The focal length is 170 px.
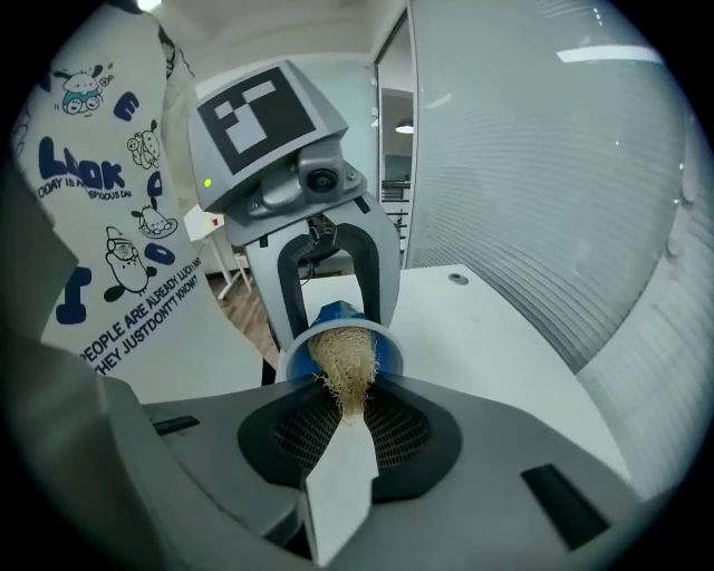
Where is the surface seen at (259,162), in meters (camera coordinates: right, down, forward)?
(-0.062, -0.078, 0.084)

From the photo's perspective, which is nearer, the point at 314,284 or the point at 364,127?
the point at 314,284

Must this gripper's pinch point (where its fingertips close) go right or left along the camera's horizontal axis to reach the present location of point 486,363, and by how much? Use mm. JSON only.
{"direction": "right", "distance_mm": 250}

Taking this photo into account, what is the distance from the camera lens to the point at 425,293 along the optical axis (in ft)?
1.406

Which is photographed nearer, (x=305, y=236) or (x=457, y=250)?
(x=305, y=236)

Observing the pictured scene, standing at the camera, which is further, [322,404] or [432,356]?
[432,356]

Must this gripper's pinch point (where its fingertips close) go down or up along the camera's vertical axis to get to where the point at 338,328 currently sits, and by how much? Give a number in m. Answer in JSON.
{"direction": "up", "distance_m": 0.028}

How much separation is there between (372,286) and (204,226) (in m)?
1.964

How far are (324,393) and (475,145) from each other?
0.753m

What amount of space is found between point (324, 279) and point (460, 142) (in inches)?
28.29

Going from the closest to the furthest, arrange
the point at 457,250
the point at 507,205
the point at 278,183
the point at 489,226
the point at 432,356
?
the point at 278,183
the point at 432,356
the point at 507,205
the point at 489,226
the point at 457,250

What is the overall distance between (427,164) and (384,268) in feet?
2.904

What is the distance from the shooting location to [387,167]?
7.350 feet

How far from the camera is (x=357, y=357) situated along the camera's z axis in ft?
0.246

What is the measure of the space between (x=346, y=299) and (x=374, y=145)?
1.701 metres

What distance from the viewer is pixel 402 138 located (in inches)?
78.06

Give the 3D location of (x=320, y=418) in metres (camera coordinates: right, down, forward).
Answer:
(-0.016, 0.060, 0.062)

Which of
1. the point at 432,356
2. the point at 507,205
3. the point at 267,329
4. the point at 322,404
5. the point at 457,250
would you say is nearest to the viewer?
the point at 322,404

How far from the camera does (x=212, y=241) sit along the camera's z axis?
148.9cm

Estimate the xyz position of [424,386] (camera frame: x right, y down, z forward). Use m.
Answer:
(0.028, 0.042, 0.060)

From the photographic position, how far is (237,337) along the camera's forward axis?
23.5 centimetres

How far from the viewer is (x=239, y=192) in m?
0.099

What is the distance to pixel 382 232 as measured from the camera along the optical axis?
0.418ft

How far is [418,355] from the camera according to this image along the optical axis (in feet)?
0.945

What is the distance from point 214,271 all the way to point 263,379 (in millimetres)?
2475

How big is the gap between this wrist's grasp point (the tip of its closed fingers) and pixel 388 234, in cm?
10.0

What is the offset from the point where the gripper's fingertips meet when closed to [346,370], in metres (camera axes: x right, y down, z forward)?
(0.002, -0.014, -0.036)
